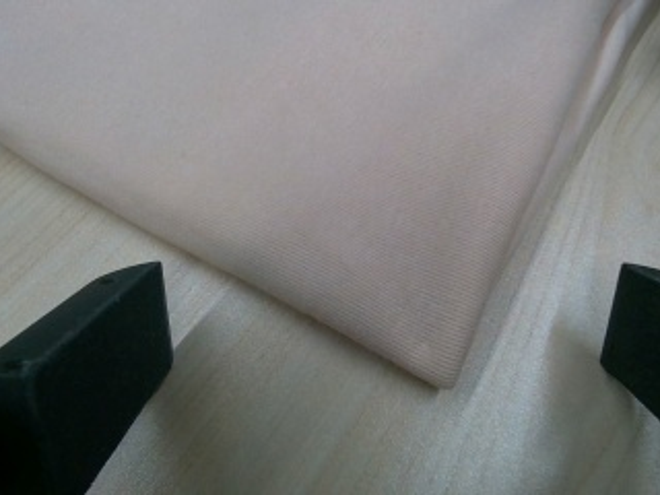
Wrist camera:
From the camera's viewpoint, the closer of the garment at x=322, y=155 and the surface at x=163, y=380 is the surface at x=163, y=380.
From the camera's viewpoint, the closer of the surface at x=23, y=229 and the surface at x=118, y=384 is the surface at x=118, y=384.
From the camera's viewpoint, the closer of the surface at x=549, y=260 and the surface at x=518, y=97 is the surface at x=549, y=260.
